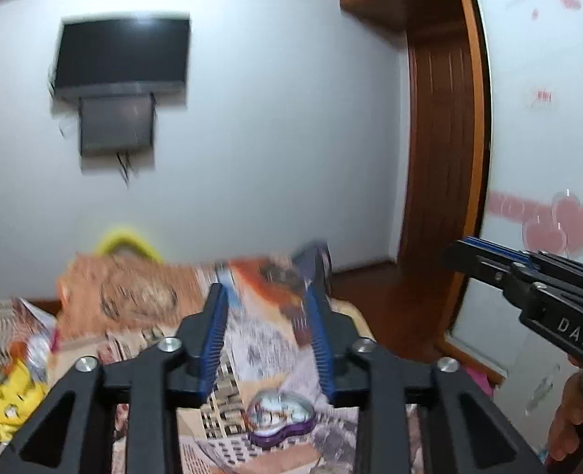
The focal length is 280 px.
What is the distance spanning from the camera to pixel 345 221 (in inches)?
82.59

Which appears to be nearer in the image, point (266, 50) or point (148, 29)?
point (148, 29)

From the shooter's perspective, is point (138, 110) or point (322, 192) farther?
point (322, 192)

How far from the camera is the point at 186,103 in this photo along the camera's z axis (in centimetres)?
132.5

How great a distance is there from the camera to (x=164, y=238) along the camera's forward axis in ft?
4.86

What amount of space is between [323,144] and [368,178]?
0.50 metres

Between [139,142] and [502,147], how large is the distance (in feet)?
5.64

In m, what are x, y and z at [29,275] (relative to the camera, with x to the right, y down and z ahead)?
(-1.485, 0.254, 1.093)

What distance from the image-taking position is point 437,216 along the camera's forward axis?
1.97m

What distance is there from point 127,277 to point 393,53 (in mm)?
2442

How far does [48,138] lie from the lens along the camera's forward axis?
39.09 inches

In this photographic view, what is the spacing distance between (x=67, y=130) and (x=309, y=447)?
1.61m

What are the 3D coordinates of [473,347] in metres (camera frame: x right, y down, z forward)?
(0.941, 0.571, 1.157)

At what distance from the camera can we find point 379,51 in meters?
1.83

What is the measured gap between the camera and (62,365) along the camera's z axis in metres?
0.42

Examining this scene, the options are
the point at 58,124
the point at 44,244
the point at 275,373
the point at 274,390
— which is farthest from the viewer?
the point at 44,244

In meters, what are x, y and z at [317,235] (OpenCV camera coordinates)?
(0.185, -0.009, 2.002)

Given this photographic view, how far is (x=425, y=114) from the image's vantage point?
6.271ft

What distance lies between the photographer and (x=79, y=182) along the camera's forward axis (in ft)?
3.78

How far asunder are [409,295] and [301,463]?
1950mm

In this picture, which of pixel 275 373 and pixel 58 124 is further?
pixel 58 124

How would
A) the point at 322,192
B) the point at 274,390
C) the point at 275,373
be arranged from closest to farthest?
the point at 274,390 → the point at 275,373 → the point at 322,192

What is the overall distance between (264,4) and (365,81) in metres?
0.93
